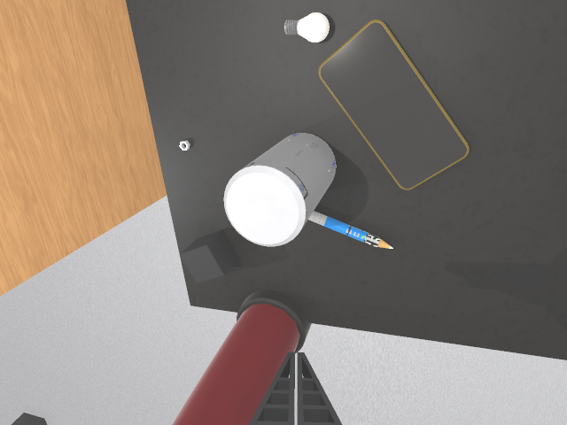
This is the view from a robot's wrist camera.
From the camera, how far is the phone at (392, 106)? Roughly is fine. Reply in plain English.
The phone at (392, 106) appears at a camera distance of 0.34 metres.
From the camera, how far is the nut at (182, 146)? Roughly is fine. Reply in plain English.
The nut at (182, 146) appears at a camera distance of 0.43 metres.
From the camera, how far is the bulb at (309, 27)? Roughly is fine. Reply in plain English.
The bulb at (309, 27) appears at a camera distance of 0.32 metres.
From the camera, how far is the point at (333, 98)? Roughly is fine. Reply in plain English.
The point at (333, 98) appears at a camera distance of 0.36 metres.
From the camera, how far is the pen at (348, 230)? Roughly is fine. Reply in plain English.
The pen at (348, 230) appears at a camera distance of 0.39 metres.
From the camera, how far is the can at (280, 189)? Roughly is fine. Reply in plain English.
The can at (280, 189) appears at a camera distance of 0.27 metres.
